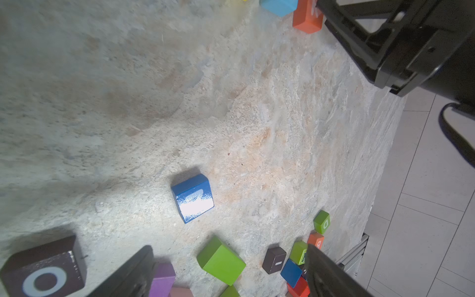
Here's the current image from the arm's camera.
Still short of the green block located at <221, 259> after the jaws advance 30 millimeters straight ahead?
Yes
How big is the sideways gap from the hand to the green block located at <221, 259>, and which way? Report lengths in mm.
10 millimeters left
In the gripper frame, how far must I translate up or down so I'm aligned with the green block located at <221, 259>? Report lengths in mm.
80 millimeters down
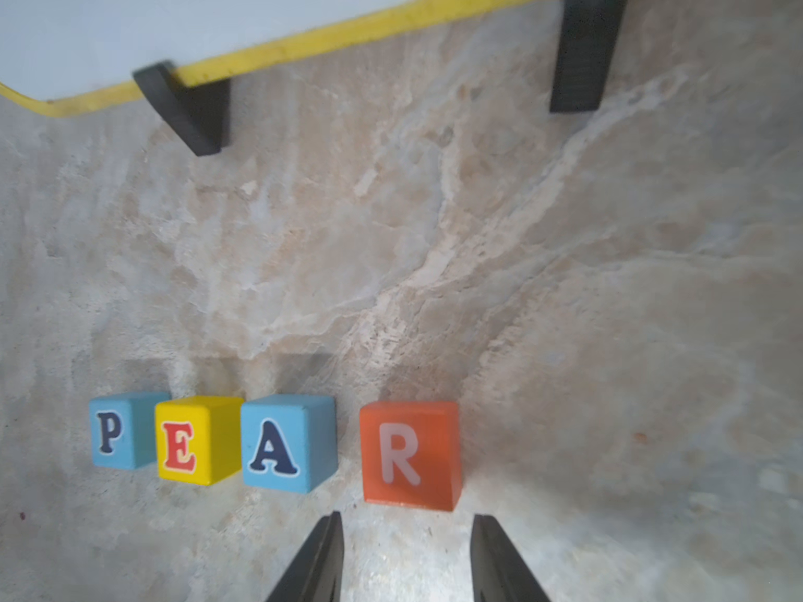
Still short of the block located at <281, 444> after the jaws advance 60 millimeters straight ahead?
No
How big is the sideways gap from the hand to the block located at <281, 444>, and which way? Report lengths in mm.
46 millimeters left
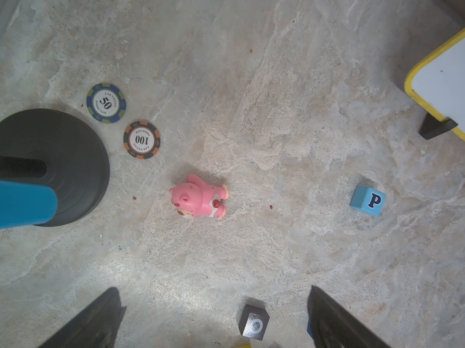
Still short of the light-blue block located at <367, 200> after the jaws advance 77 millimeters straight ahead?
Yes
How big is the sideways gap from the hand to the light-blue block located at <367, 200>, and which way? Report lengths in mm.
190 millimeters right
